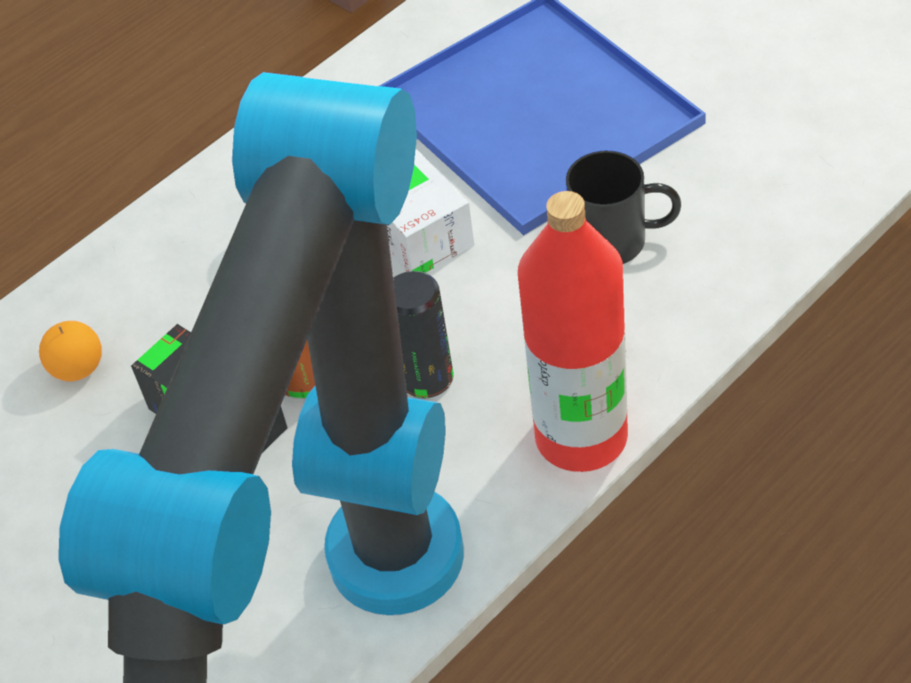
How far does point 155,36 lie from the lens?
340.7 centimetres

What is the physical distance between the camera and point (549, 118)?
1802mm

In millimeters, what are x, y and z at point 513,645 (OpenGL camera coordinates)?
(87, -453, -2426)

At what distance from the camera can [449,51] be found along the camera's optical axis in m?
1.877

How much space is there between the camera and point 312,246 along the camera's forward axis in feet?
3.500

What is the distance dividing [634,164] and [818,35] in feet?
1.194

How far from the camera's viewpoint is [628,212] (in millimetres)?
1607

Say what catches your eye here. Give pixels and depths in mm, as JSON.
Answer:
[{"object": "mug", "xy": [613, 186], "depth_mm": 1674}, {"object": "can", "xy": [423, 334], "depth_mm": 1499}]

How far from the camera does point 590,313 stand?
133.2 centimetres

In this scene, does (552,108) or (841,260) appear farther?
(552,108)

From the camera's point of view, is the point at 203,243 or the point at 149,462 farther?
the point at 203,243

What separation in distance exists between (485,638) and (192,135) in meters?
1.273

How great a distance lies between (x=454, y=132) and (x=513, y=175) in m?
0.098

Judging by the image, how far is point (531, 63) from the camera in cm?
186.2

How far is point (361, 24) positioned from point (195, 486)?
2.494m

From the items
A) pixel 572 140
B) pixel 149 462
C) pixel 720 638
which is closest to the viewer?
pixel 149 462

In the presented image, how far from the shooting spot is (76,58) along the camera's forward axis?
3.387 metres

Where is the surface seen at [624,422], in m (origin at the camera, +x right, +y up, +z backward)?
(0.155, -0.075, -1.492)
